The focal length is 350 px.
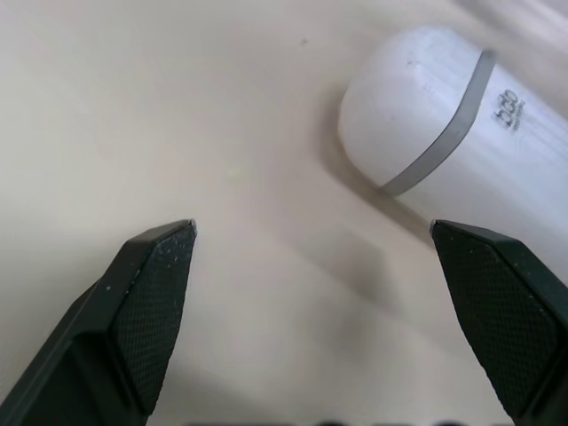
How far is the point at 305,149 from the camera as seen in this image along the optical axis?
131 mm

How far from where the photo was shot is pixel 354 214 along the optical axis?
0.13 metres

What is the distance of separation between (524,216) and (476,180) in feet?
0.07

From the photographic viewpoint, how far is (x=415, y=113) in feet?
0.37

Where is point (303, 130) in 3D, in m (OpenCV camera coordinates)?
(0.007, -0.032, 0.134)

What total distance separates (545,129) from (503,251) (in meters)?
0.08

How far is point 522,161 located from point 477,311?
2.48 inches

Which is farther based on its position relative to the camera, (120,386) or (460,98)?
(460,98)

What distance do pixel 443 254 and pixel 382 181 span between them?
37mm

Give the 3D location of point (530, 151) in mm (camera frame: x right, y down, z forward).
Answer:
(82, -21, 115)

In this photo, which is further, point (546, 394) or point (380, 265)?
point (380, 265)

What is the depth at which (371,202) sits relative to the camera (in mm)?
131

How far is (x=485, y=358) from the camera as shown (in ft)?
0.25

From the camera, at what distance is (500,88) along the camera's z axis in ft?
0.40

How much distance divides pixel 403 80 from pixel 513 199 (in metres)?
0.05

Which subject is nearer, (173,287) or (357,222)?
(173,287)

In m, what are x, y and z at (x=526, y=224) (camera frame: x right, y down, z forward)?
(0.082, 0.004, 0.117)

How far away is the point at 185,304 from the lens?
0.09 m

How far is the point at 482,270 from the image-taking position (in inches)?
3.03

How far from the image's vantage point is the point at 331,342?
0.10 m

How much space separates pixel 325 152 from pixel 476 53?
2.62 inches
